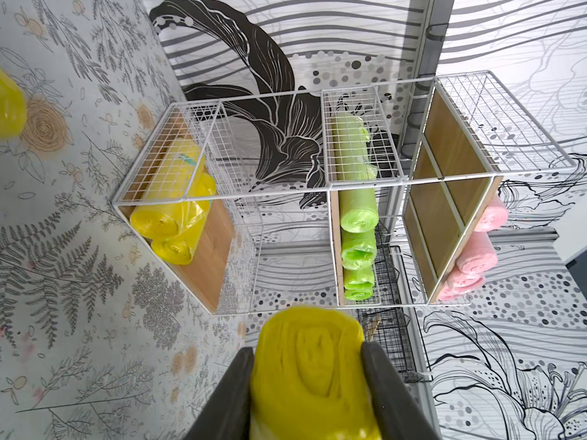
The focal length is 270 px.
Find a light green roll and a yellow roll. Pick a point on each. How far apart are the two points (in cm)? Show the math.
Light green roll: at (359, 243), depth ≈ 35.6 cm
Yellow roll: at (310, 395), depth ≈ 7.3 cm
Gap across the image ≈ 6.8 cm
Depth gap = 35.6 - 7.3 = 28.3 cm
Straight-line distance = √(gap across the image² + depth gap²) = √(6.8² + 28.3²) = 29.1 cm
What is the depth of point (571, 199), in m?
0.75
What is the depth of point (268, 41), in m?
0.45
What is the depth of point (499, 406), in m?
0.63
